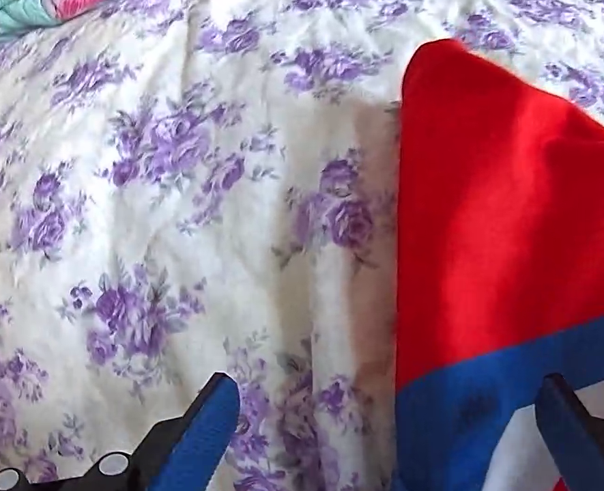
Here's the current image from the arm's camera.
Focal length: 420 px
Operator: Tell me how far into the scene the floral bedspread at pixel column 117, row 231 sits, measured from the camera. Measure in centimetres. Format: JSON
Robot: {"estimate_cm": 18.5}
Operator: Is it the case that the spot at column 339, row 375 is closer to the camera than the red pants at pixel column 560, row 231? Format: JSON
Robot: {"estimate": false}
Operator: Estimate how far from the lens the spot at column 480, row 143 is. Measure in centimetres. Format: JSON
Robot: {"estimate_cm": 13.5}
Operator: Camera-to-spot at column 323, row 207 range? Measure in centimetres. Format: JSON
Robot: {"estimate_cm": 17.8}
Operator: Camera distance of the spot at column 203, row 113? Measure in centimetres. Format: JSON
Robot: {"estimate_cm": 21.5}
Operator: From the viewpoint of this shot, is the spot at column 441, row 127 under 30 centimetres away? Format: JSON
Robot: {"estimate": true}
